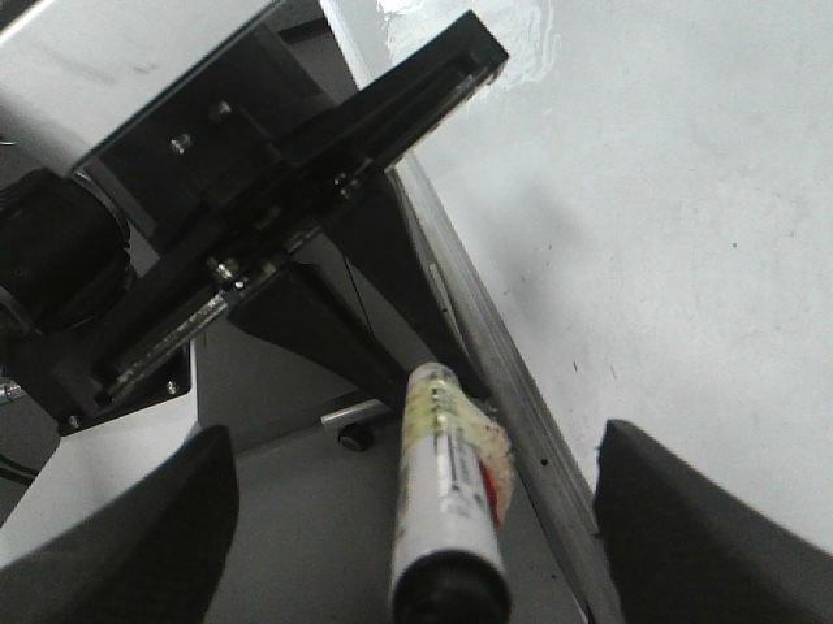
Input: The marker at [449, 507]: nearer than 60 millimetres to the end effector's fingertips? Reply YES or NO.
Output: YES
